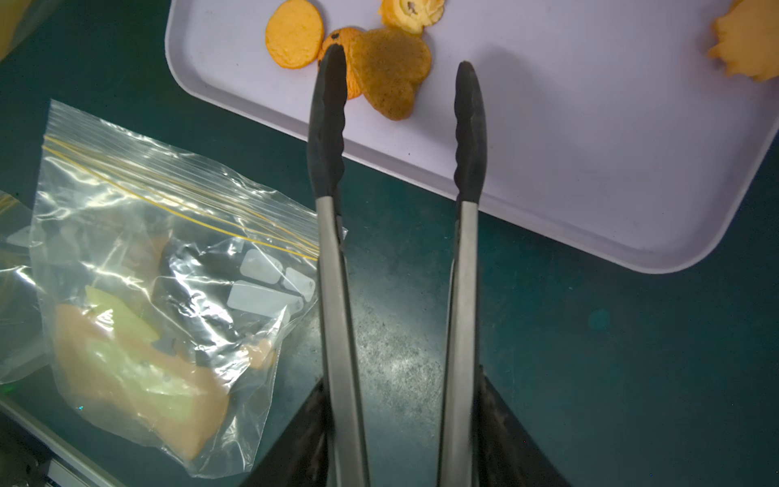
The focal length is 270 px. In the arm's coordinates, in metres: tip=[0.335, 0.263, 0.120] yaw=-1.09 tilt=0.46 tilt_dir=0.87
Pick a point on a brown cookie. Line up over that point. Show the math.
Brown cookie: pixel (392, 71)
Going straight down, the gripper lands at: (427, 306)
Gap right in the image ≈ -0.023 m
Gap up in the image ≈ 0.147 m
Image right, in the arm's axes = (cos(yaw), sin(yaw)) = (cos(-1.09), sin(-1.09)) = (0.462, -0.887)
Image up, in the arm's axes = (-sin(yaw), cos(yaw)) = (0.887, 0.462)
Move = gap right · image right + gap up · image up = -0.023 · (0.462, -0.887) + 0.147 · (0.887, 0.462) = (0.120, 0.088) m
Goal = tip + move = (0.335, 0.263) + (0.120, 0.088) = (0.455, 0.351) m
Length of the move = √(0.120² + 0.088²) = 0.149 m
Lined up before moving (within 0.02 m)? 0.149 ≥ 0.02, so no
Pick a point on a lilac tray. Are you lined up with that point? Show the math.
Lilac tray: pixel (590, 169)
Going straight down, the gripper lands at: (427, 306)
Gap right in the image ≈ 0.101 m
Gap up in the image ≈ 0.088 m
Image right, in the arm's axes = (cos(yaw), sin(yaw)) = (cos(-1.09), sin(-1.09)) = (0.462, -0.887)
Image up, in the arm's axes = (-sin(yaw), cos(yaw)) = (0.887, 0.462)
Move = gap right · image right + gap up · image up = 0.101 · (0.462, -0.887) + 0.088 · (0.887, 0.462) = (0.125, -0.049) m
Goal = tip + move = (0.335, 0.263) + (0.125, -0.049) = (0.460, 0.214) m
Length of the move = √(0.125² + (-0.049)²) = 0.134 m
Lined up (within 0.02 m)? 0.134 ≥ 0.02, so no
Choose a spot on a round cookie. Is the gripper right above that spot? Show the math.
Round cookie: pixel (358, 46)
Going straight down, the gripper lands at: (427, 306)
Gap right in the image ≈ -0.045 m
Gap up in the image ≈ 0.163 m
Image right, in the arm's axes = (cos(yaw), sin(yaw)) = (cos(-1.09), sin(-1.09)) = (0.462, -0.887)
Image up, in the arm's axes = (-sin(yaw), cos(yaw)) = (0.887, 0.462)
Move = gap right · image right + gap up · image up = -0.045 · (0.462, -0.887) + 0.163 · (0.887, 0.462) = (0.124, 0.115) m
Goal = tip + move = (0.335, 0.263) + (0.124, 0.115) = (0.459, 0.378) m
Length of the move = √(0.124² + 0.115²) = 0.169 m
Lined up (within 0.02 m)? 0.169 ≥ 0.02, so no
